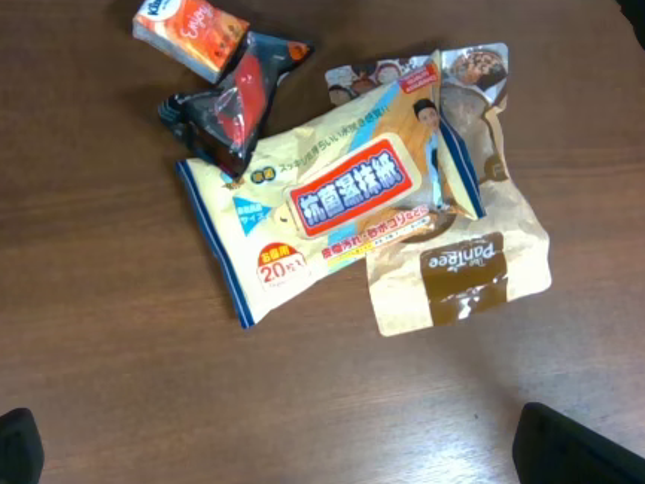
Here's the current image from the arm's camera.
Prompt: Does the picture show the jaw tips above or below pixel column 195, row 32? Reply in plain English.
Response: In the picture, the jaw tips are below pixel column 195, row 32.

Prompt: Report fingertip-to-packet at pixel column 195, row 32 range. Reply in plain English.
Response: The packet at pixel column 195, row 32 lies roughly 0.339 m from the fingertips.

